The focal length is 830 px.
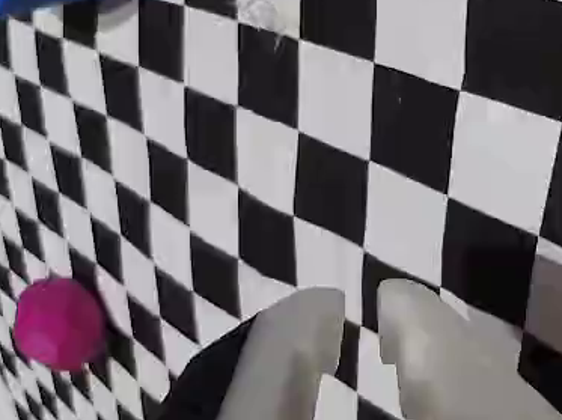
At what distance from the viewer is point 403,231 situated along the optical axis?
16.0 cm

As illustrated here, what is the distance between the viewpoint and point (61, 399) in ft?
1.177

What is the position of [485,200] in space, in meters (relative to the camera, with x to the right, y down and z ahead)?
(0.036, -0.001, 0.143)

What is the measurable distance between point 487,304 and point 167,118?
9.9 centimetres

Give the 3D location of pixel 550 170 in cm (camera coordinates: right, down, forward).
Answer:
(4.4, -0.6, 13.0)

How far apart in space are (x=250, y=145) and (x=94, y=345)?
0.399 ft

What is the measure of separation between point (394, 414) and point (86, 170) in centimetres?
12.9

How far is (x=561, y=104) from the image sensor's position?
124 mm

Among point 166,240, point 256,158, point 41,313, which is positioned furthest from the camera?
point 41,313

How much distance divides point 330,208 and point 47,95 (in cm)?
12.6

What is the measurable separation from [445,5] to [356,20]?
0.021 meters

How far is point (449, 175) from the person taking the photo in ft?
0.481

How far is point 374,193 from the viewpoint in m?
0.163

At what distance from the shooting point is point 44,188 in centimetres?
28.6

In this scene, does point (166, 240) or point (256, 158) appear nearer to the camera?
point (256, 158)

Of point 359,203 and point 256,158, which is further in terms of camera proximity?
point 256,158

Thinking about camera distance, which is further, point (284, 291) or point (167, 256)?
point (167, 256)

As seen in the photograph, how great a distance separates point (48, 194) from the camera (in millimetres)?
286

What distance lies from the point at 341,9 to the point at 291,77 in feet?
0.071

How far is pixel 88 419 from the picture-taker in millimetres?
340

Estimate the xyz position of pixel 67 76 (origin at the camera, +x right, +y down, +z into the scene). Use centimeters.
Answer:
(-6.6, -4.0, 24.4)

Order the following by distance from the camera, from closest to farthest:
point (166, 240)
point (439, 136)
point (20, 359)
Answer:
1. point (439, 136)
2. point (166, 240)
3. point (20, 359)

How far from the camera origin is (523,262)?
141mm
